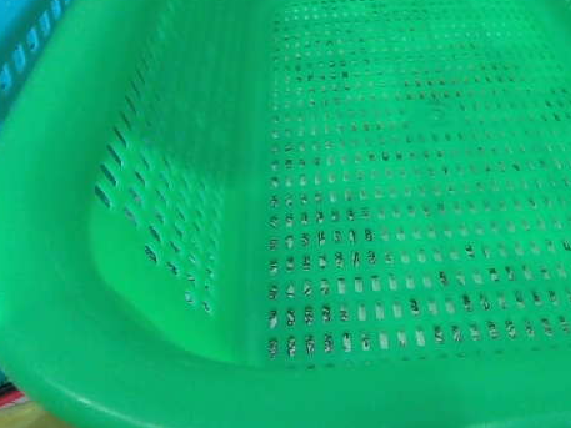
the depth at point x=384, y=82?
a: 27.6 centimetres
b: 18.1 centimetres
a
Quick one: point x=512, y=394 nearer the lens than point x=121, y=303?
a: No
b: Yes
b
Could you check which is nearer to the camera, point x=248, y=379 or point x=273, y=245?
a: point x=248, y=379
b: point x=273, y=245
a
How far is point x=69, y=397 from me, looking through this camera?
a: 32.8 centimetres
b: 11.8 centimetres
c: 19.7 centimetres
d: 7.1 centimetres
d
Find the distance between point x=444, y=312 and the camera.
a: 11.9 centimetres
b: 39.6 centimetres
c: 17.8 centimetres
d: 26.5 centimetres
c
